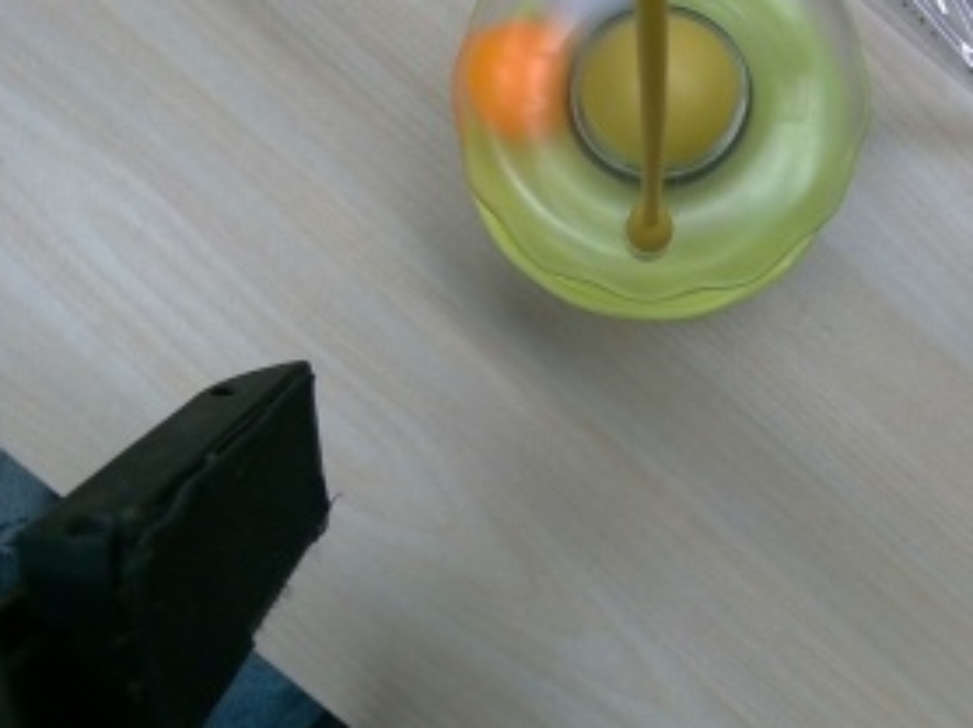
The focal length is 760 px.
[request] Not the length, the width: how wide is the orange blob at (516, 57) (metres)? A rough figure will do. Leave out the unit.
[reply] 0.02
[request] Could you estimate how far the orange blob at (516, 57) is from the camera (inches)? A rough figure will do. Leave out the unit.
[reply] 6
